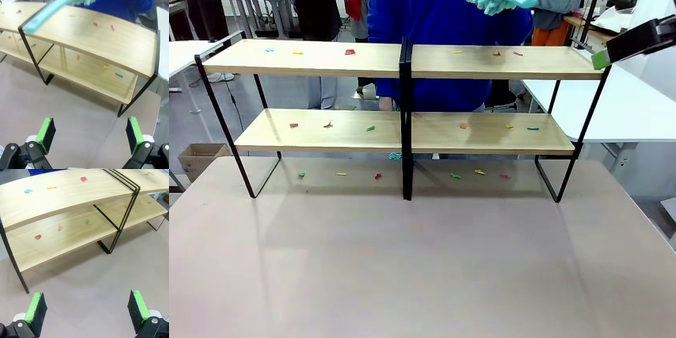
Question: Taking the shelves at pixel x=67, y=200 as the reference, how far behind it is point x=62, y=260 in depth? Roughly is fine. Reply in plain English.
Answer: My estimate is 30 centimetres.

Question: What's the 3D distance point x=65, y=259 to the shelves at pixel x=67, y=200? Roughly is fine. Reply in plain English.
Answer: Looks like 35 centimetres.

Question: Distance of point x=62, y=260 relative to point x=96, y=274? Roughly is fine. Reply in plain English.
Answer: About 16 centimetres, straight-line.

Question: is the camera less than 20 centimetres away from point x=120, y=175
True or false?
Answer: false

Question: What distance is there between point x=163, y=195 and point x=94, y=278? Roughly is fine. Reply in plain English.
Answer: Roughly 313 centimetres.

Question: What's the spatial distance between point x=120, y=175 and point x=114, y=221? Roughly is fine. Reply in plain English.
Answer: Approximately 20 centimetres.

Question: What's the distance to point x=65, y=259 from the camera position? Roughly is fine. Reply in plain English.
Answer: The camera is 66 centimetres from point x=65, y=259.

